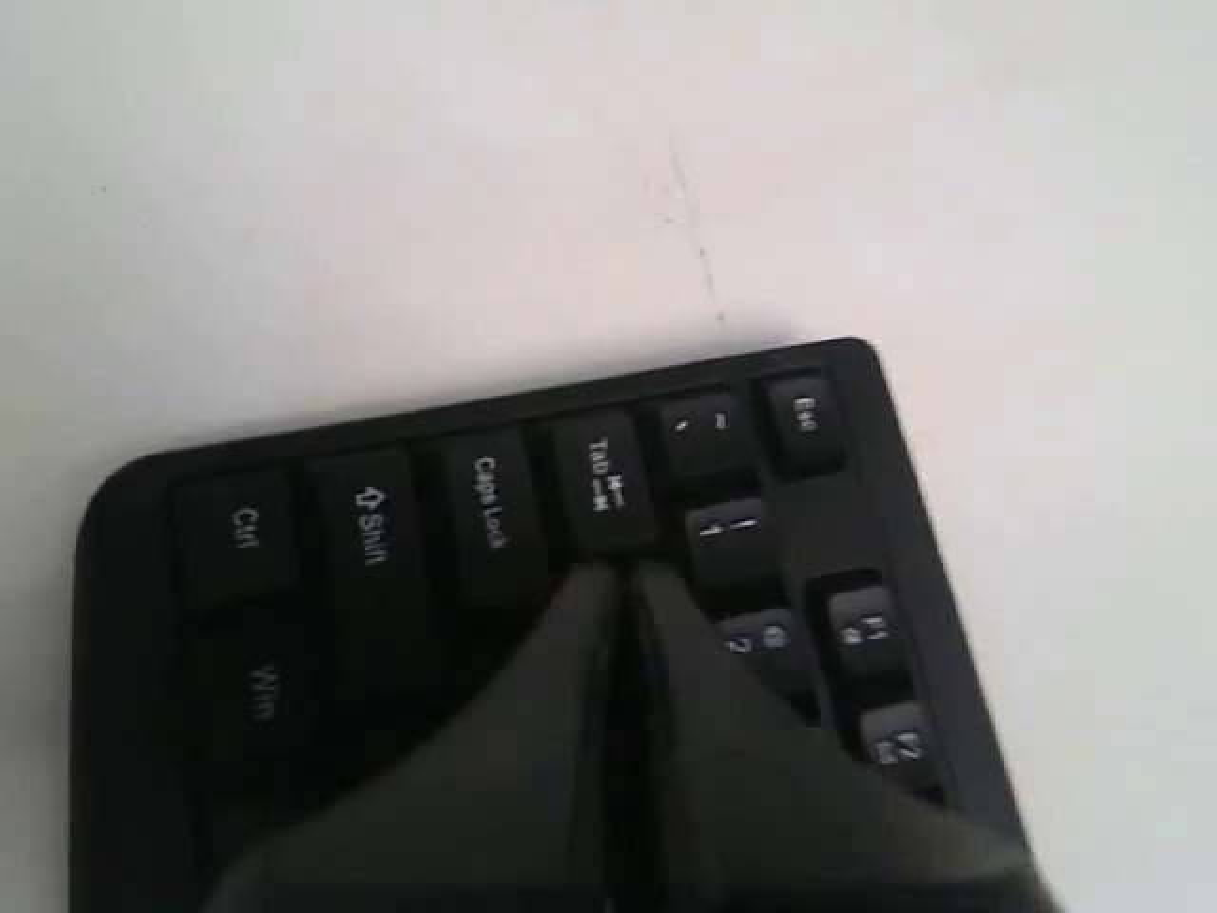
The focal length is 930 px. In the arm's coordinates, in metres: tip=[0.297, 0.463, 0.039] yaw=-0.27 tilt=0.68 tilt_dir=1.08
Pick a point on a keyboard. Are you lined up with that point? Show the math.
Keyboard: pixel (301, 598)
Spot straight below the gripper: (561, 687)
Offset right in the image ≈ -0.043 m
Offset up in the image ≈ 0.013 m
Image right, in the arm's axes = (cos(yaw), sin(yaw)) = (cos(-0.27), sin(-0.27)) = (0.964, -0.267)
Image up, in the arm's axes = (-sin(yaw), cos(yaw)) = (0.267, 0.964)
Move = offset right × image right + offset up × image up = -0.043 × (0.964, -0.267) + 0.013 × (0.267, 0.964) = (-0.038, 0.024) m
Goal = tip + move = (0.297, 0.463) + (-0.038, 0.024) = (0.259, 0.487) m
Distance to move = √((-0.038)² + 0.024²) = 0.045 m
Lined up (within 0.02 m)? 0.045 ≥ 0.02, so no
